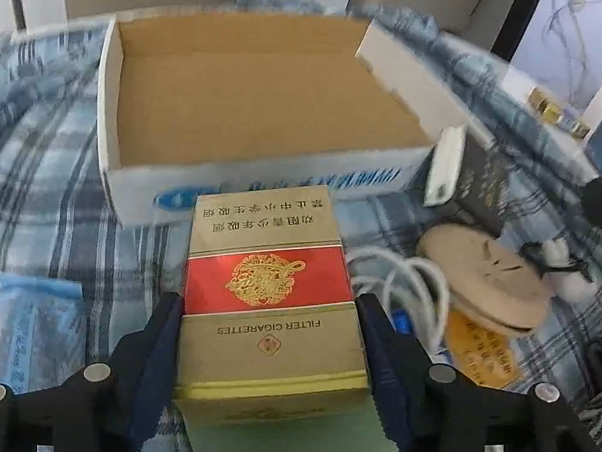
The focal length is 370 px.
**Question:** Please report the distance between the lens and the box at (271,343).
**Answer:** Looks like 105 mm.

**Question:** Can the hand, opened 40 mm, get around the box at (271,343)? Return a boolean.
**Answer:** false

